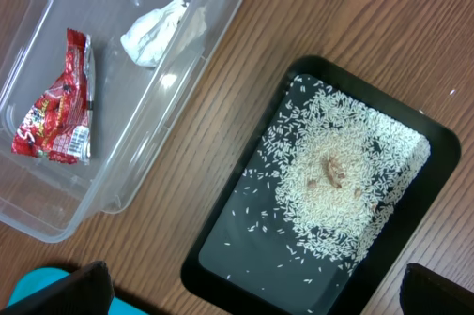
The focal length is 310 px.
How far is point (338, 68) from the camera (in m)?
0.299
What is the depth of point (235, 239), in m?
0.348
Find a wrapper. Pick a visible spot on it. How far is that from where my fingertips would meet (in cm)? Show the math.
Where the fingertips would meet: pixel (253, 279), depth ≈ 9.5 cm
Wrapper: pixel (51, 103), depth ≈ 29.5 cm
Forward = object depth - fingertip depth = 29.5 - 9.5 = 20.0 cm
Right of the fingertips ≈ -19.9 cm
Down from the fingertips ≈ -9.7 cm
Total distance = √(forward² + right² + down²) = √(20.0² + (-19.9)² + (-9.7)²) = 29.8 cm
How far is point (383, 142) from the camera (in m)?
0.327
